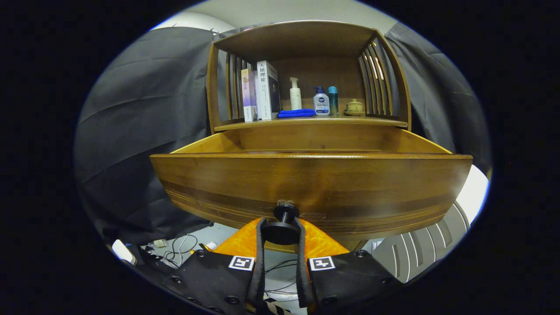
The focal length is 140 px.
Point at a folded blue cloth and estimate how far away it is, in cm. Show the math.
Position in the image: (297, 113)
Opposite edges: (277, 114), (315, 112)
Apparent size = √((315 − 277)² + (114 − 112)²) = 38 px
True size ≈ 13.4 cm
Depth = focal length × true size ÷ apparent size = 140 × 13.4 ÷ 38 = 49.4 cm
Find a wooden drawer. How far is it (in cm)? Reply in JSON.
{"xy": [310, 183], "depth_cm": 13.1}
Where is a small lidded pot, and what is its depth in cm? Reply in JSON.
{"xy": [354, 107], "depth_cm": 48.6}
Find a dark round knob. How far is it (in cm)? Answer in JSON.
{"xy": [281, 231], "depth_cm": 11.4}
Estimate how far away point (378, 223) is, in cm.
14.1
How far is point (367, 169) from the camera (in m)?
0.113
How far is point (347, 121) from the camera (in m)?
0.295
